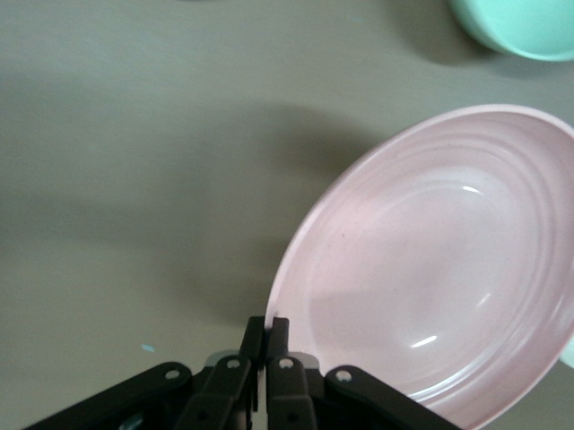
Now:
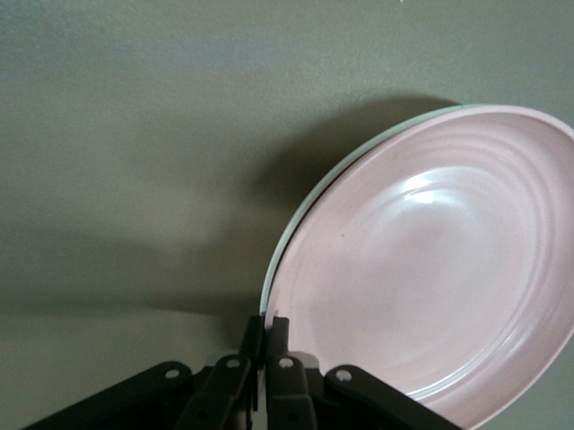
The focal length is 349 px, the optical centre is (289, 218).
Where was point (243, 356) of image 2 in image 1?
on the gripper
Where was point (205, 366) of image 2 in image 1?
on the gripper
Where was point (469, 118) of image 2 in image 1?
moved
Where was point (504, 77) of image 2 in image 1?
out of view
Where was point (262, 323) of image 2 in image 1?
on the gripper
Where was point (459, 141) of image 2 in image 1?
moved
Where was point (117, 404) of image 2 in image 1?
on the gripper
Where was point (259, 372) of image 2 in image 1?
on the gripper
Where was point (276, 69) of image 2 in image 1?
hidden
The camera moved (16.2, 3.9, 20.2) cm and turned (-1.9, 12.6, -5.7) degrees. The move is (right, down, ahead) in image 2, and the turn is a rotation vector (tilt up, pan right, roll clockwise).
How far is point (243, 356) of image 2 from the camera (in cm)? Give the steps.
Same point in image 1: it moves with the camera, so can't triangulate
Depth by eye: about 12.2 cm
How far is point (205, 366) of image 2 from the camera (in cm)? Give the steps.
Same point in image 1: it moves with the camera, so can't triangulate
Depth by eye: about 12.5 cm
